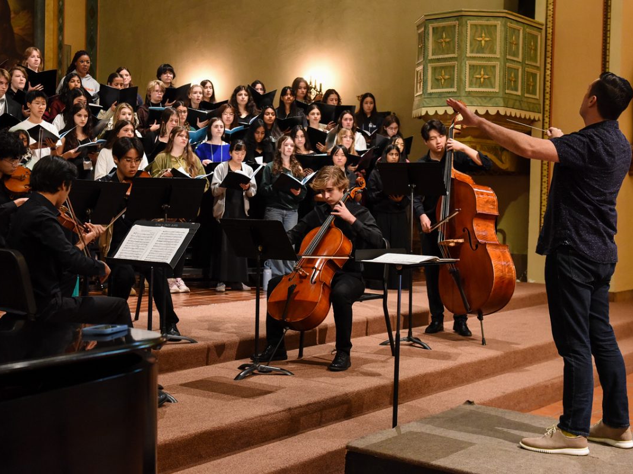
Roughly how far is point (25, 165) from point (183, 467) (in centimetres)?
327

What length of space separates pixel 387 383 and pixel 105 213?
1.82 metres

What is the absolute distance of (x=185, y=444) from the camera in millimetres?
3154

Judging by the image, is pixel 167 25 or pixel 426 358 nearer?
pixel 426 358

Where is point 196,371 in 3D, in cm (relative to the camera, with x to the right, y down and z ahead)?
(-68, 76, 428)

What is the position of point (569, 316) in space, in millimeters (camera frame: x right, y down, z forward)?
(1011, 319, 3067)

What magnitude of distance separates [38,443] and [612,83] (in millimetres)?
2530

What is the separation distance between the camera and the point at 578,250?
3079 mm

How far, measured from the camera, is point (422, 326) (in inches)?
237

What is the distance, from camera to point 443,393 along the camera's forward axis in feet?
14.9

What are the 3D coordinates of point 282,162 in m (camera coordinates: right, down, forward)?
(-0.31, -0.67, 6.84)

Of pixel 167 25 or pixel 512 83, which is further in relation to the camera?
pixel 167 25

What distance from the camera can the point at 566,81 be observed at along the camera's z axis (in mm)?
8319

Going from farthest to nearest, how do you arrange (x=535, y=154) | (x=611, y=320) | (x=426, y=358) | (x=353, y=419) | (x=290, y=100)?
(x=290, y=100) > (x=611, y=320) > (x=426, y=358) > (x=353, y=419) > (x=535, y=154)

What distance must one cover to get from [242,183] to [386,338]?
184 centimetres

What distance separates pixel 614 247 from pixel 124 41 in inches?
481

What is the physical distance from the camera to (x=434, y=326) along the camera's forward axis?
5690 mm

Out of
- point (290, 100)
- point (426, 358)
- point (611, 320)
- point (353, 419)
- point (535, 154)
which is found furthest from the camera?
point (290, 100)

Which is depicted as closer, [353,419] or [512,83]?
[353,419]

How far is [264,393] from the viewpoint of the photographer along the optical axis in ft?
12.7

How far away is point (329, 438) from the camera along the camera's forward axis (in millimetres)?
3603

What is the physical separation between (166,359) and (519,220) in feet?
19.6

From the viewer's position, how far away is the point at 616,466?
302cm
